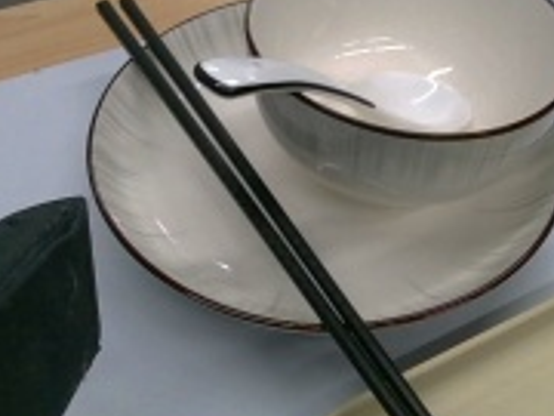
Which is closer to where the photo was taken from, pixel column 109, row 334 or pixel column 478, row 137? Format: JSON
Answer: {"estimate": "pixel column 478, row 137"}
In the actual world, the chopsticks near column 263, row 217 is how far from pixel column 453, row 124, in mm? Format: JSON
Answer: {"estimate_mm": 92}
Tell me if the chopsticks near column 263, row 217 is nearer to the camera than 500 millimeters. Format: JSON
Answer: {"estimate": true}
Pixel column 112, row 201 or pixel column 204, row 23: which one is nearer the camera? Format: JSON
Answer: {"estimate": "pixel column 112, row 201"}
